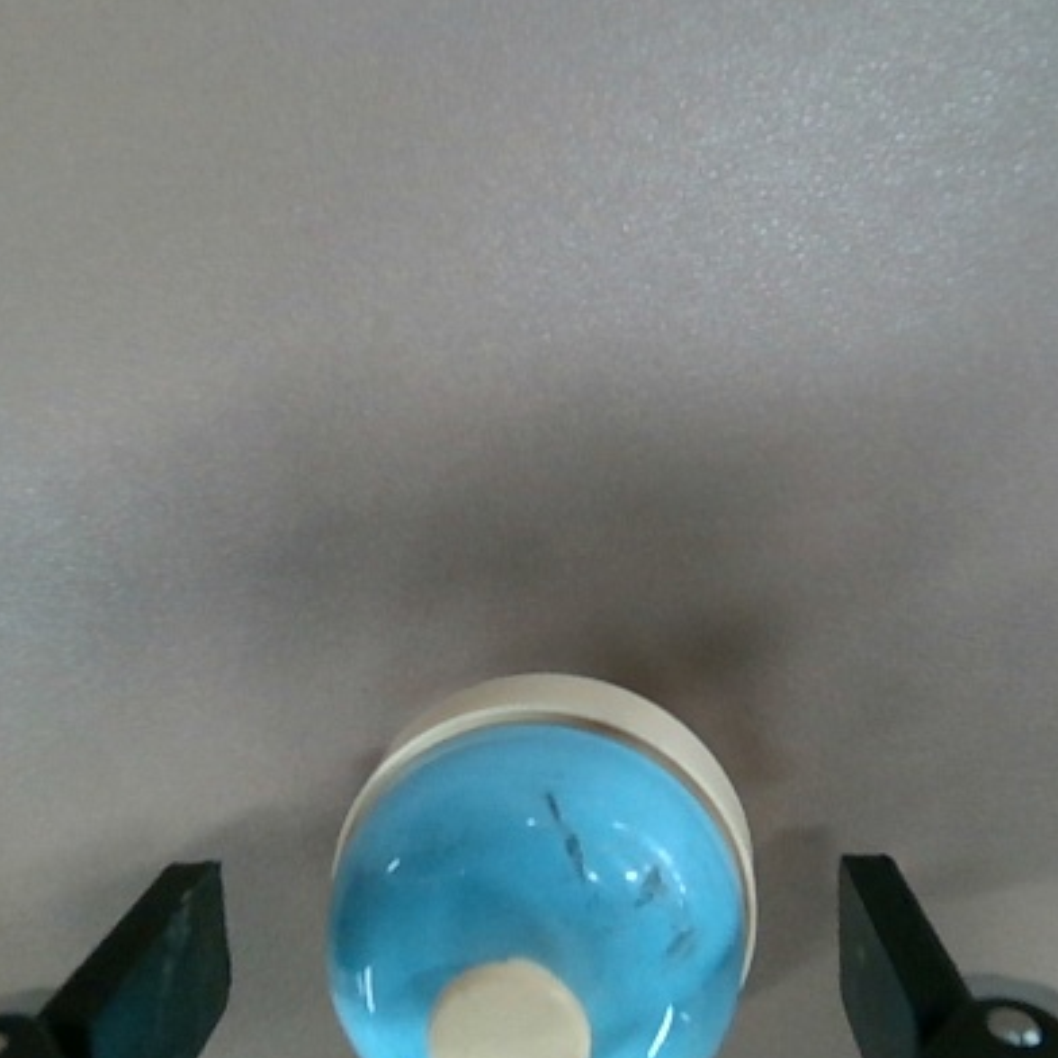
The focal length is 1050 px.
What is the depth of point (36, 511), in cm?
16.3
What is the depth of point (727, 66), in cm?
14.6
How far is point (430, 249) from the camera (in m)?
0.152
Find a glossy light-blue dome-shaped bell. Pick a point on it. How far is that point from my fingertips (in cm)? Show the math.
Where the fingertips would meet: at (530, 878), depth ~ 16.4 cm
Glossy light-blue dome-shaped bell: at (543, 905), depth ~ 12.8 cm
Ahead = object depth - fingertip depth = 12.8 - 16.4 = -3.6 cm
Right of the fingertips ~ 0.4 cm
Down from the fingertips ~ -1.0 cm
Total distance = sqrt(ahead**2 + right**2 + down**2) = sqrt((-3.6)**2 + 0.4**2 + (-1.0)**2) = 3.8 cm
